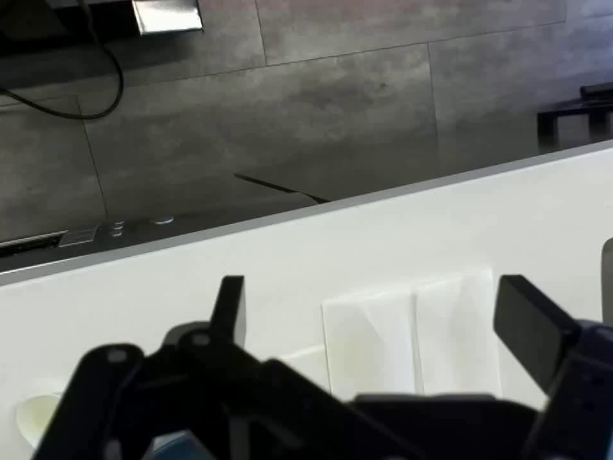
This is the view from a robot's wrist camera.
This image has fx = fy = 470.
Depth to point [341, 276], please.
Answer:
38.3 cm.
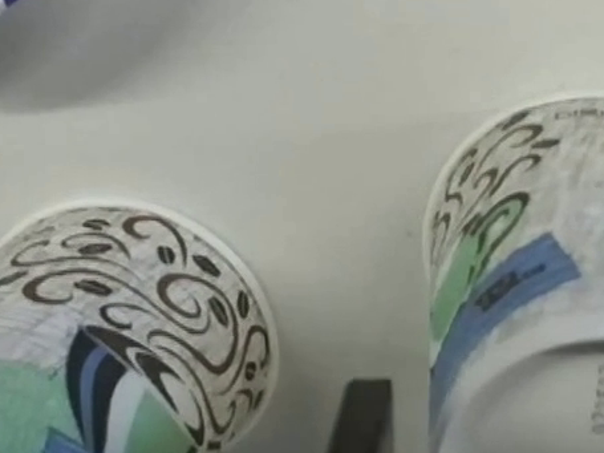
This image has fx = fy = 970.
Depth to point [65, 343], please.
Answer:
22.6 cm.
